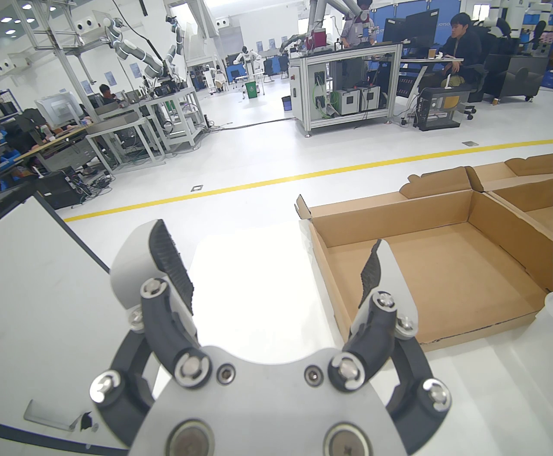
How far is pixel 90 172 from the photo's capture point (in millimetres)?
3393

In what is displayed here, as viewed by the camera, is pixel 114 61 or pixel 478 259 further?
pixel 114 61

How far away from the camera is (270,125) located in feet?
11.969

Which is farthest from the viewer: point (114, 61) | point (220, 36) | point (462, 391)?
point (220, 36)

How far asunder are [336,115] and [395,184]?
5.568ft

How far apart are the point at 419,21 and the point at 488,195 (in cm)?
318.6

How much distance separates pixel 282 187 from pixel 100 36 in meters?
3.998

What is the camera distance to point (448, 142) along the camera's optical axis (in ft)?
6.998

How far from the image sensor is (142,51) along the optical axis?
8.582 ft

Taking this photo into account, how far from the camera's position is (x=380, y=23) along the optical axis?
106.07 inches

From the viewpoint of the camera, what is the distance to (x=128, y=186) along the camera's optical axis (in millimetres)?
2725

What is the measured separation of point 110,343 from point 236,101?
21.389ft

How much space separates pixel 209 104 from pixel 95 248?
5446 mm

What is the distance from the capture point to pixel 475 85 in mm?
2412

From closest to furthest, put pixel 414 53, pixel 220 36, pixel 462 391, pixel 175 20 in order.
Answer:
pixel 462 391
pixel 414 53
pixel 175 20
pixel 220 36

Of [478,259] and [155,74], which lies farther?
[155,74]

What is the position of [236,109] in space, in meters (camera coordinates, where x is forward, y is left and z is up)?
(5.205, 0.855, 3.109)

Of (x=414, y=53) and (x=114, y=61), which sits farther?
(x=114, y=61)

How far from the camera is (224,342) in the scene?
0.303m

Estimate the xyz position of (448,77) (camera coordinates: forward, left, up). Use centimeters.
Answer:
(225.8, -214.1, 183.1)

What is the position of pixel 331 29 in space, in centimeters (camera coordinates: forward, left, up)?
(350.5, -111.8, 363.0)

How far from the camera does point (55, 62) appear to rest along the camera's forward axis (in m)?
3.164

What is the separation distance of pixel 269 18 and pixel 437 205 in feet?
24.059
